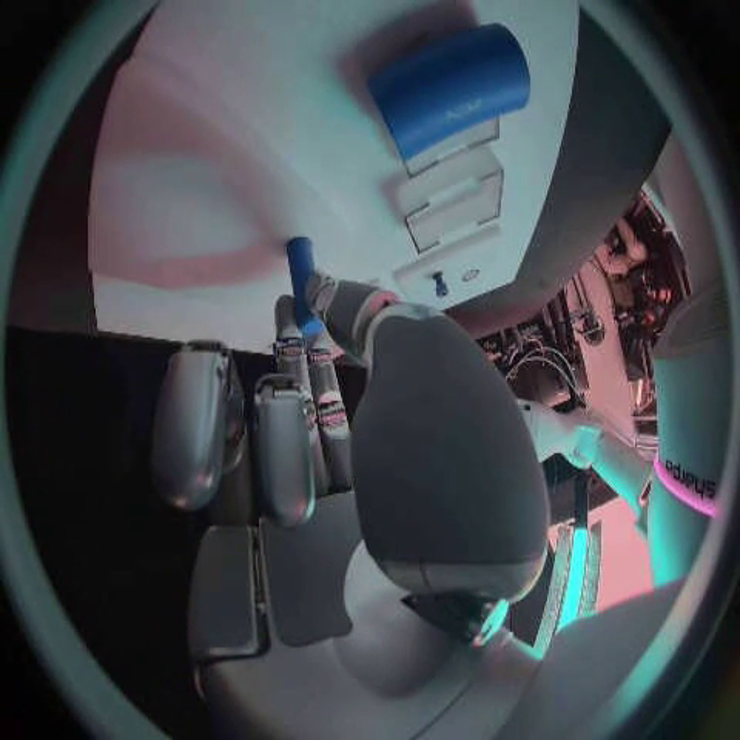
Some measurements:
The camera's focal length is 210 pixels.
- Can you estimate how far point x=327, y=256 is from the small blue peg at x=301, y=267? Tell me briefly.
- The distance is about 0.046 m.
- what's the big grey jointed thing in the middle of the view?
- it's part of a robotic hand, with its thumb and fingers showing.
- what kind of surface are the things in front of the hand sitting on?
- they're on a smooth white tabletop.
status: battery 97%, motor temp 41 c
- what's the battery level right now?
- 97%
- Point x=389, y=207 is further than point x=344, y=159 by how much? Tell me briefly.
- by 0.037 m
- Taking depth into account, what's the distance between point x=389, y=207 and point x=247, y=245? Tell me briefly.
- They're about 0.097 m apart.
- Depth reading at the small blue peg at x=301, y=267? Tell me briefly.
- It's roughly 0.114 m from the lens.
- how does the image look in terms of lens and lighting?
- it's a fisheye view with dark rounded edges and a pink and teal tint.
